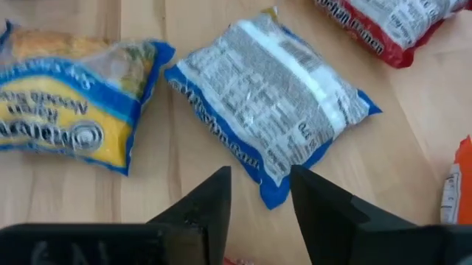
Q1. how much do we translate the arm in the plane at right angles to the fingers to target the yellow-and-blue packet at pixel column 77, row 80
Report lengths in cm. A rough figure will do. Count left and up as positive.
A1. 12, 3

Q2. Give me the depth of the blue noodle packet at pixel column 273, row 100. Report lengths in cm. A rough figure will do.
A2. 15

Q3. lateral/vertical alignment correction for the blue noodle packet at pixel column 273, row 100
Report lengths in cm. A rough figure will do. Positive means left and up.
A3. -1, 2

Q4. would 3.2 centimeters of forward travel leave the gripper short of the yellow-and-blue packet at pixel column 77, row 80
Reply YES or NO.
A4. YES.

